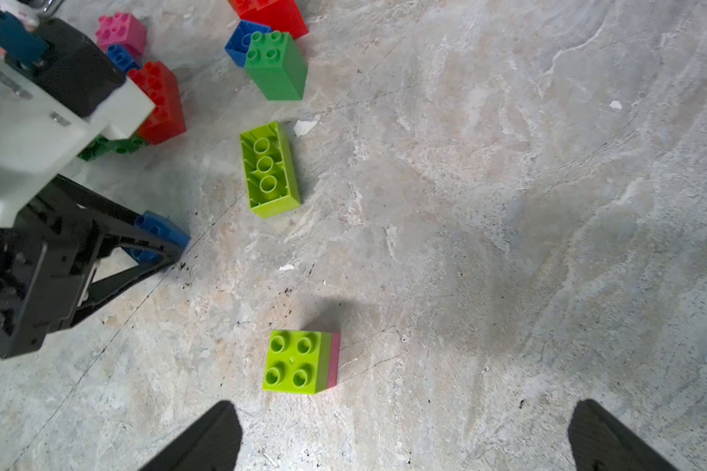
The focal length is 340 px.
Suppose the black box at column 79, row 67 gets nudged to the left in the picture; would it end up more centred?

no

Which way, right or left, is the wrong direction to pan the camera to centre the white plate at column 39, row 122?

right

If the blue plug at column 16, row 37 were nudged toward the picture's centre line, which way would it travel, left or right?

right

